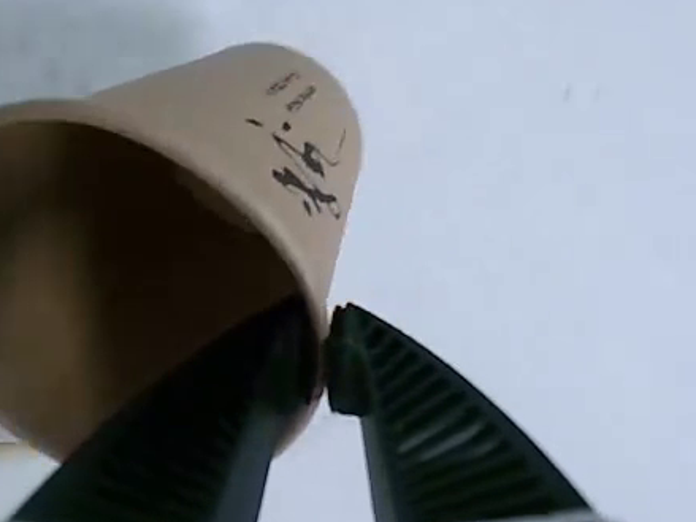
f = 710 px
How much distance separates the camera from the surface at [511, 146]? A rough figure will do. Answer: 292 millimetres.
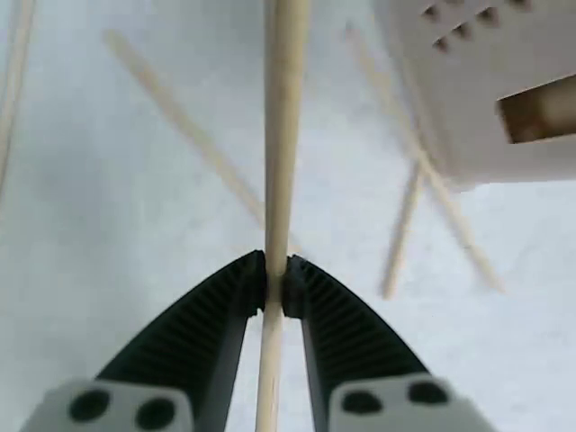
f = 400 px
How much distance separates the camera from the basket @ [477, 89]? A rough figure will do. Answer: 194 millimetres.
